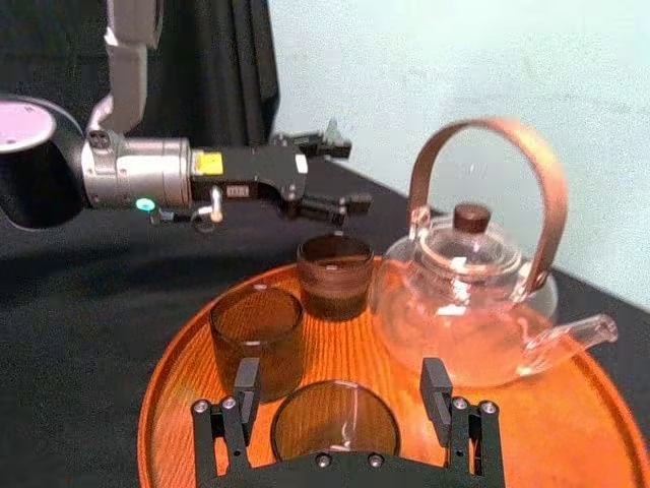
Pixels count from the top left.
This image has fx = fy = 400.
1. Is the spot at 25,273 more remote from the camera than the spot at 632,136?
Yes
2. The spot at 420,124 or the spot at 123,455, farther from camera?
spot at 420,124
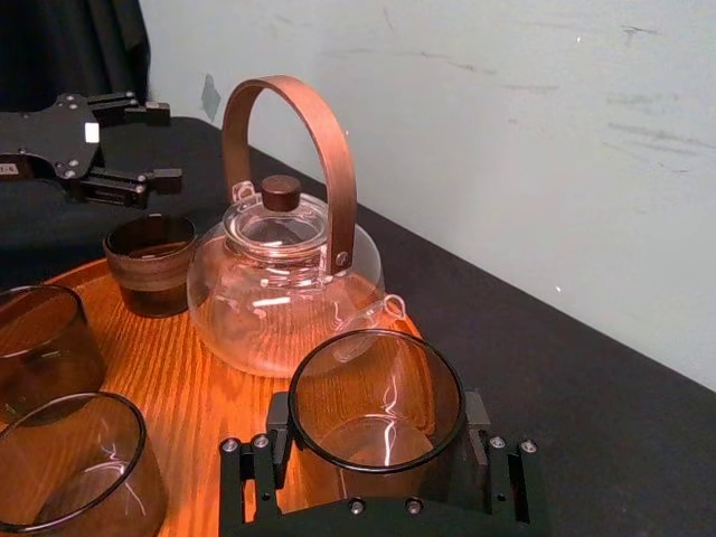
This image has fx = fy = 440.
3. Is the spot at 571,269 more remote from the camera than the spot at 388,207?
No
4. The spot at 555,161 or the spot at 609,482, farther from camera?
spot at 555,161
